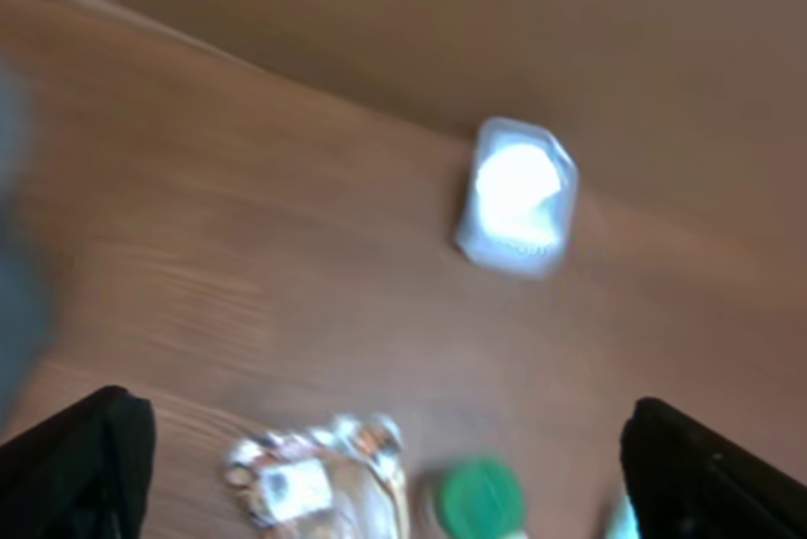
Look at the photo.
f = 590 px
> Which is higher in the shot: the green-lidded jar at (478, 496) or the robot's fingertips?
the robot's fingertips
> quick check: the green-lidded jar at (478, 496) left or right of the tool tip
right
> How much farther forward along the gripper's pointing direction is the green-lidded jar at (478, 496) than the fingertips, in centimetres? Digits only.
23
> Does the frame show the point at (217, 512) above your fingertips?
no
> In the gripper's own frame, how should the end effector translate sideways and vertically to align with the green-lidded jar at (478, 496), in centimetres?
right by 7, down by 32
